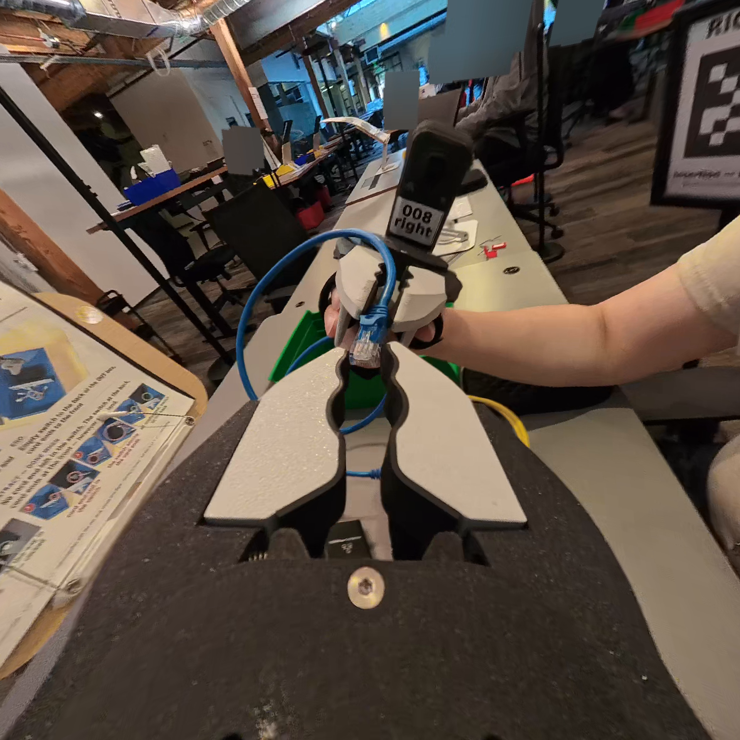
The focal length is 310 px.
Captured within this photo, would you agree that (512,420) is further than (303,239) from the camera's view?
No

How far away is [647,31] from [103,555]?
16.269 feet

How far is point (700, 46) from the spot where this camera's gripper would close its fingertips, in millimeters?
814

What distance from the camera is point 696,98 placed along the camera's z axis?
20.93 inches

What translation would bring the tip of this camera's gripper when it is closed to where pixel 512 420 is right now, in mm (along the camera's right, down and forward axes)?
(185, 73, 255)

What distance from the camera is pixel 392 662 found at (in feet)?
0.137

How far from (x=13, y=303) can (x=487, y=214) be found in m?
1.149

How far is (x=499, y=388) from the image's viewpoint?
1.443 feet

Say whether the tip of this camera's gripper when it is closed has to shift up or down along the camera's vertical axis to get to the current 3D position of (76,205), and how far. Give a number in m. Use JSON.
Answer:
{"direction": "up", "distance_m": 2.233}

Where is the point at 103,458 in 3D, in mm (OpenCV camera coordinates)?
(-297, 98, 346)

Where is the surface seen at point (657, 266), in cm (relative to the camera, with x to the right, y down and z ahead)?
(146.6, -52.6, 158.4)

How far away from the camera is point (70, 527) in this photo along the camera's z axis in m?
0.304

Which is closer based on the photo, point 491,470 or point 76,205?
point 491,470

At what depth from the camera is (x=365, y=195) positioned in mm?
1860

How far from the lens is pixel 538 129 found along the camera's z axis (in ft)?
5.250

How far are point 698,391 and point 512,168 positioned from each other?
73.94 inches

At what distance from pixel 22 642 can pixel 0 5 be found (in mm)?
4884

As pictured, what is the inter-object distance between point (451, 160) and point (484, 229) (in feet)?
2.830

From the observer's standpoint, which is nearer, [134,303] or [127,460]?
[127,460]

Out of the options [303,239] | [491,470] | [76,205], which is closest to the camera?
[491,470]

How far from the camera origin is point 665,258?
5.270ft

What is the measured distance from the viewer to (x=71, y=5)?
299.7cm

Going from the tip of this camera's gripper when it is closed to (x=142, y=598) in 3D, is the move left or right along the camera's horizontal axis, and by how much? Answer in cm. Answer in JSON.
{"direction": "left", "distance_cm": 3.6}

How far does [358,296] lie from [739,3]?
2.554 feet

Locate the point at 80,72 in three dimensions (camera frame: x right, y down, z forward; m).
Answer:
(-4.592, -4.720, 4.922)

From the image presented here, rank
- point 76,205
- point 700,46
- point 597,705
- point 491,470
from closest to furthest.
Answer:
point 597,705
point 491,470
point 700,46
point 76,205

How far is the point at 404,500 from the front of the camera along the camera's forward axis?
7.0 centimetres
